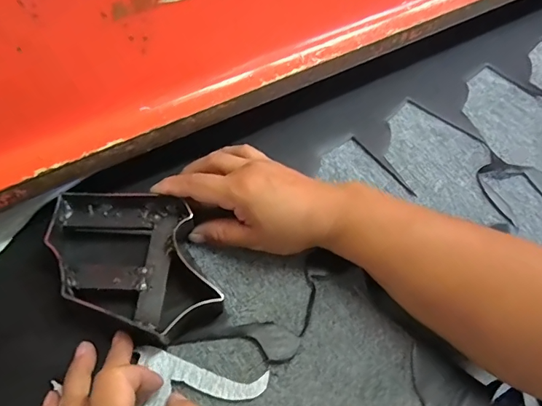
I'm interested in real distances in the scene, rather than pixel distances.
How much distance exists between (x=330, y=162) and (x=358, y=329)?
0.522 feet

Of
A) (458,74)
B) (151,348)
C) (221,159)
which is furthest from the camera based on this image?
(458,74)

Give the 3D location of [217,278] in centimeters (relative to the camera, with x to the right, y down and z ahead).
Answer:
(-4.4, 6.2, 35.6)

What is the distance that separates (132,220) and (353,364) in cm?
20.7

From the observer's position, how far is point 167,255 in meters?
0.344

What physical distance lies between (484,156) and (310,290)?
0.750 feet

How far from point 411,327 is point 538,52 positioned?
0.384 meters

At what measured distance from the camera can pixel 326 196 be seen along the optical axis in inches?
12.75

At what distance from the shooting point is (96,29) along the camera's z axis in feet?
0.928

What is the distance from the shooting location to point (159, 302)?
0.323 m

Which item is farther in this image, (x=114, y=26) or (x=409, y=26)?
(x=409, y=26)

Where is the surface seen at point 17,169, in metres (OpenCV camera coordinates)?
(-0.183, -0.024, 0.314)

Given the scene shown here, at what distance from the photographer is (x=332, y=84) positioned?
53.2 centimetres

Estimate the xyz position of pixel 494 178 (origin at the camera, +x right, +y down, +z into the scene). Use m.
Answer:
(0.214, -0.023, 0.420)

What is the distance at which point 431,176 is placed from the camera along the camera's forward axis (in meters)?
0.420

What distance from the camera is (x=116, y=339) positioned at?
0.316 meters

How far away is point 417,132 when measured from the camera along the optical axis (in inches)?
17.56

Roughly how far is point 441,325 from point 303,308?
10.2 centimetres

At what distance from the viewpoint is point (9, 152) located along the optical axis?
30.5 cm

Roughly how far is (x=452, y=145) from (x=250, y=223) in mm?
235

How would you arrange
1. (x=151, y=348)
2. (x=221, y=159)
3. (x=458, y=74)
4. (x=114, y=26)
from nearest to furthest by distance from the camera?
(x=114, y=26) → (x=151, y=348) → (x=221, y=159) → (x=458, y=74)

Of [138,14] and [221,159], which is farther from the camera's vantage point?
[221,159]

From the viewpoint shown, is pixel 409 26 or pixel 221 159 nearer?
pixel 221 159
